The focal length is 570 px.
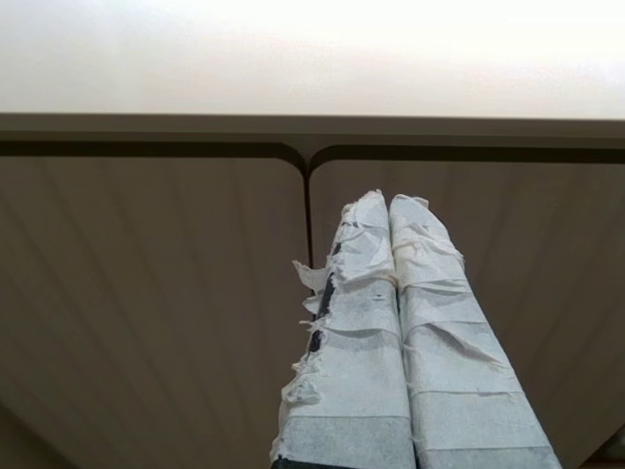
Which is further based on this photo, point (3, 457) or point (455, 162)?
point (3, 457)

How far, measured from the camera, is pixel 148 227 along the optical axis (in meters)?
0.44

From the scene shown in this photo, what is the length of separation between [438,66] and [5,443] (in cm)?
77.9

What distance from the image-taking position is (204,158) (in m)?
0.38

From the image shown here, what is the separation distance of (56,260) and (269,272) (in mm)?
175

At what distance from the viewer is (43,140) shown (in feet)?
1.27

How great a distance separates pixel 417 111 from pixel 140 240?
23.6 centimetres

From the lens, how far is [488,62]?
382 millimetres

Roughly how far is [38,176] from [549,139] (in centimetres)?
34.7

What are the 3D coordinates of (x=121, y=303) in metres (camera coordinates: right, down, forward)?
(-0.174, 0.063, 0.525)

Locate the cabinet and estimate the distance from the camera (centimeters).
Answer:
(128, 295), 51.4 centimeters

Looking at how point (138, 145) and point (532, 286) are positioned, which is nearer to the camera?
point (138, 145)

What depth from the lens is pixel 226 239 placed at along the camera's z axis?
444 mm

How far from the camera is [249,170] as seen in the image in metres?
0.39

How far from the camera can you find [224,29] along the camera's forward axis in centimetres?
41.4

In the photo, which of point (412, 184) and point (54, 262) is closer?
point (412, 184)

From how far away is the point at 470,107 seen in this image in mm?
351

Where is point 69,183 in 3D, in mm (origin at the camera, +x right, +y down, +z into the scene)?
(-169, -36, 404)
